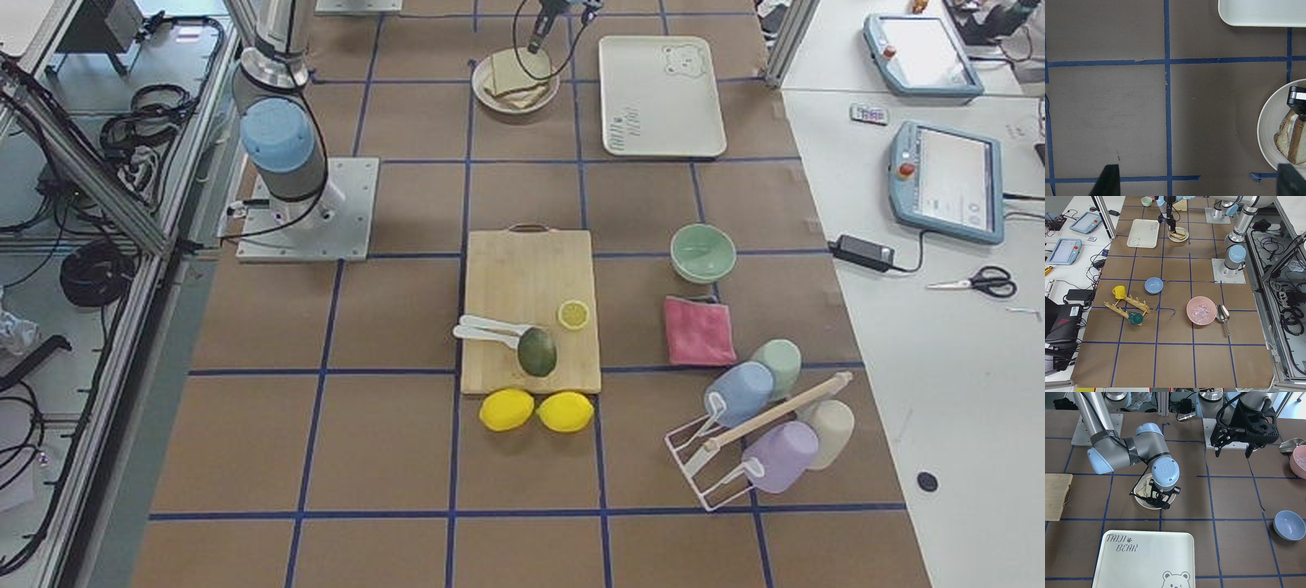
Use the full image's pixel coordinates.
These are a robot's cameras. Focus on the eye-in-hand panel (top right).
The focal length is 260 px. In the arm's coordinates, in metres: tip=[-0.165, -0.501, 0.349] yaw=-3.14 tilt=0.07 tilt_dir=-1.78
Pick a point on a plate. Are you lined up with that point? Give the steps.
Plate: at (1269, 128)
Where the gripper would land: (1180, 99)
Gap right in the picture: about 0.176 m
Gap up in the picture: about -0.060 m
Picture right, in the arm's axes = (cos(yaw), sin(yaw)) = (cos(-3.14), sin(-3.14)) = (-1.000, -0.002)
Picture up, in the arm's axes = (-sin(yaw), cos(yaw)) = (0.002, -1.000)
Move = gap right * picture right + gap up * picture up = 0.176 * (-1.000, -0.002) + (-0.060) * (0.002, -1.000) = (-0.176, 0.060) m
Target = tip + move = (-0.165, -0.501) + (-0.176, 0.060) = (-0.341, -0.441) m
Distance to move = sqrt((-0.176)^2 + 0.060^2) = 0.186 m
Lined up (within 0.02 m)? 0.186 >= 0.02, so no
